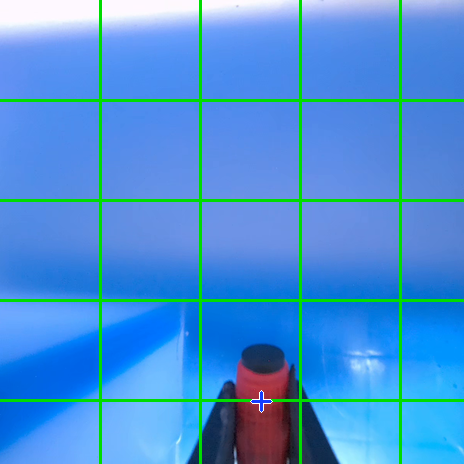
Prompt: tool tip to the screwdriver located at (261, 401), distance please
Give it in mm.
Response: approx. 18 mm

